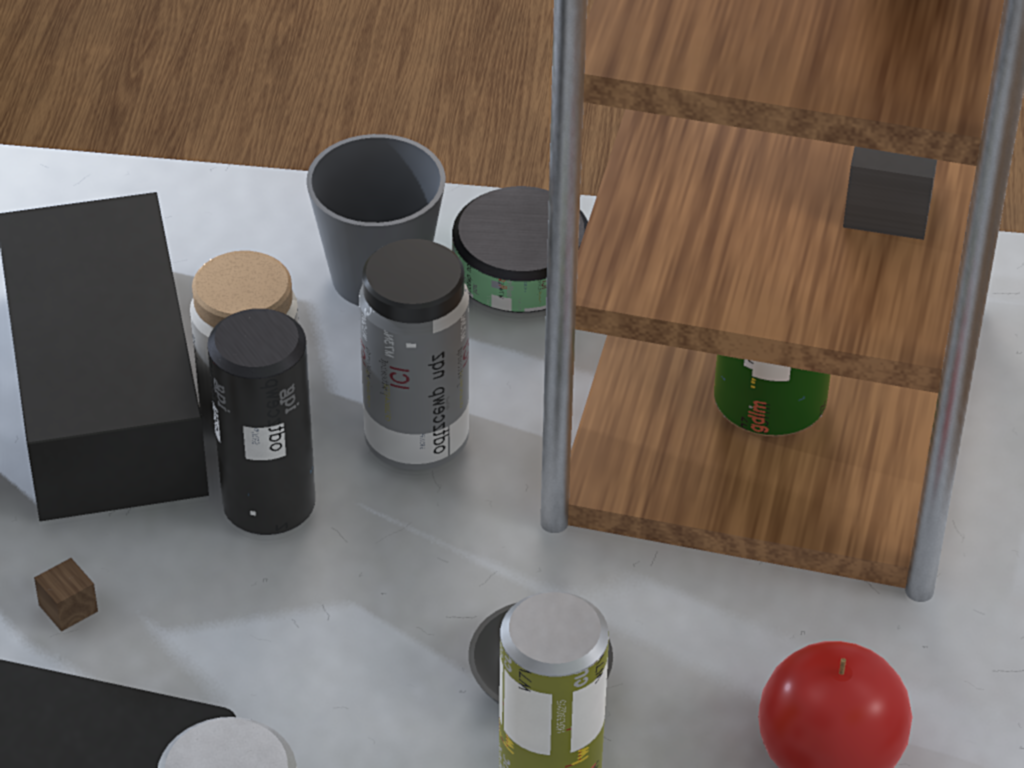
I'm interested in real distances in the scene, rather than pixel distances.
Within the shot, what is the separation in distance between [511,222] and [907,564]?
34.0 cm

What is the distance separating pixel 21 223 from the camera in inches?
66.19

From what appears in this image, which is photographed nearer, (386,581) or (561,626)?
(561,626)

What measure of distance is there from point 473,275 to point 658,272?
0.24 metres

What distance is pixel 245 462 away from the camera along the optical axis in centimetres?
155.1

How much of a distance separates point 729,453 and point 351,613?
23.8 cm

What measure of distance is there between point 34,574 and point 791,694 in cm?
43.3

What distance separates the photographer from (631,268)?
150.1 cm

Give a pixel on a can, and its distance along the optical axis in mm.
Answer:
[262, 420], 1526 mm

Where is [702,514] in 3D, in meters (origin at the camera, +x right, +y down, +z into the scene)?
(0.107, 0.073, 1.588)

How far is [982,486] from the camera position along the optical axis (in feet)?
5.34

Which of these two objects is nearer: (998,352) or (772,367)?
(772,367)

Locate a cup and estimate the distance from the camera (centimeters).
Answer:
(372, 195), 174.2 centimeters

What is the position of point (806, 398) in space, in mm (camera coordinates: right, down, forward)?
(168, 8, 1609)

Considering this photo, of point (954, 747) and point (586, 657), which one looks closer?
point (586, 657)

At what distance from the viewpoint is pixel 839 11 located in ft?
4.62

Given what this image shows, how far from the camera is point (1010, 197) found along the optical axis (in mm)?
2932

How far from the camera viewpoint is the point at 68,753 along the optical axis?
1474 mm

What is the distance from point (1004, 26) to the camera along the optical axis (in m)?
1.28
